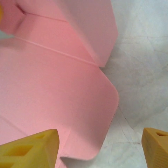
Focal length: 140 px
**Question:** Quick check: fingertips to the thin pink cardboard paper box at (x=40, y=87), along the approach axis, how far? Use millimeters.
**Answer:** Approximately 83 mm

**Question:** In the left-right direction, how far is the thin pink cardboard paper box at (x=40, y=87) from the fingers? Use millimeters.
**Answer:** Left 74 mm

